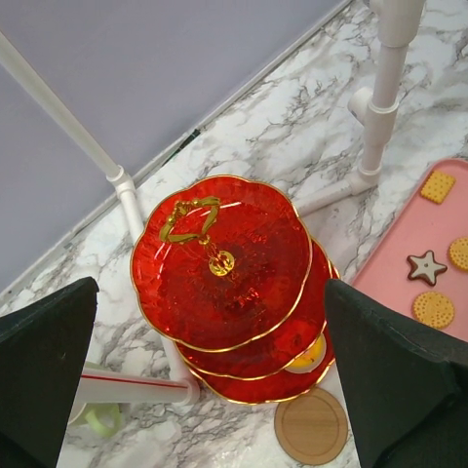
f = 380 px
TCP advance needed to reach the thin yellow cookie at (432, 307):
16 cm
the thin yellow cookie at (432, 307) lateral side relative to the gripper:
right
